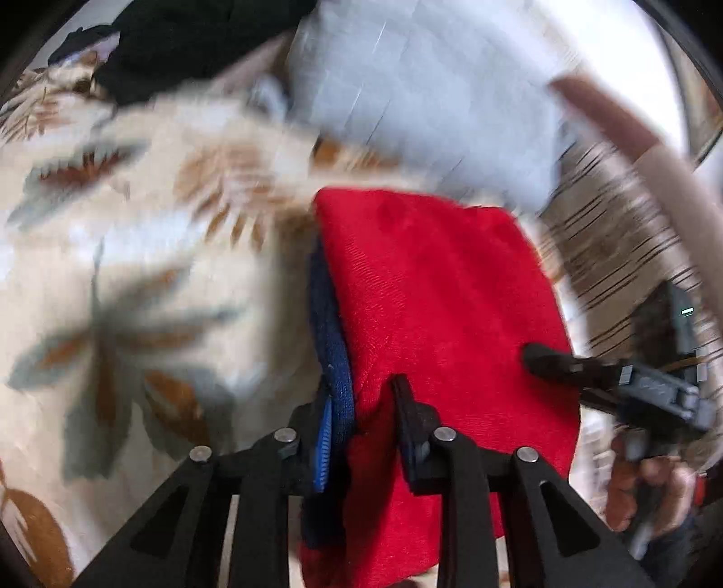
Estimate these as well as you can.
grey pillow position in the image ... column 425, row 95
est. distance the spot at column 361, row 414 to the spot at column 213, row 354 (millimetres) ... 94
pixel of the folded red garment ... column 443, row 290
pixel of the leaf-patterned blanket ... column 149, row 253
